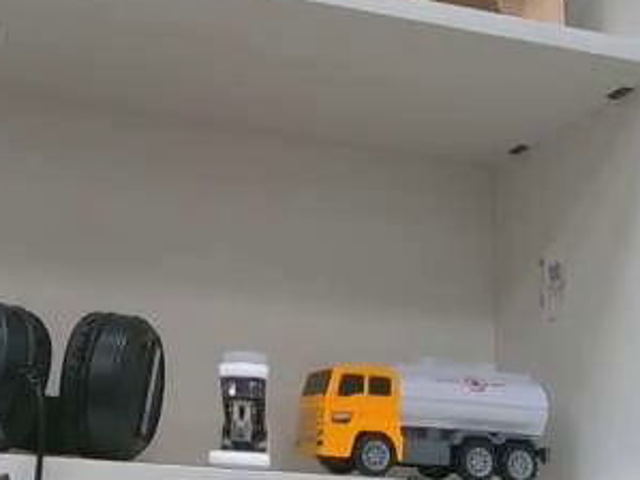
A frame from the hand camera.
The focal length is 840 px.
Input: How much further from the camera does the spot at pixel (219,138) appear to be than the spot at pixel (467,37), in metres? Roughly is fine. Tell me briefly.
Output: Looks like 0.15 m.
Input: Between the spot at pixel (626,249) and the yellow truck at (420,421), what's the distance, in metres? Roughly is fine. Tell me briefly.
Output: Roughly 0.22 m in a straight line.
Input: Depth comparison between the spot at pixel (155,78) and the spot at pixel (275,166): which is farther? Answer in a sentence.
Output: The spot at pixel (275,166) is further.
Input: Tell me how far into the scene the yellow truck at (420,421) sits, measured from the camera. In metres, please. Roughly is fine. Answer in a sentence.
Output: The camera is 0.68 m from the yellow truck at (420,421).
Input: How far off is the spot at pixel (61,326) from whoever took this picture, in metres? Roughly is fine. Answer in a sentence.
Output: The depth is 0.72 m.
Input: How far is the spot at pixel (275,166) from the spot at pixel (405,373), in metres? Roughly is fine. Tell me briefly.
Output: ~0.26 m
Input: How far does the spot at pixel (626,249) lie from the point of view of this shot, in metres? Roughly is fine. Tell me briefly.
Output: Looks like 0.73 m.
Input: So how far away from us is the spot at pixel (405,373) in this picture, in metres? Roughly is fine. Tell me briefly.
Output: 0.69 m.
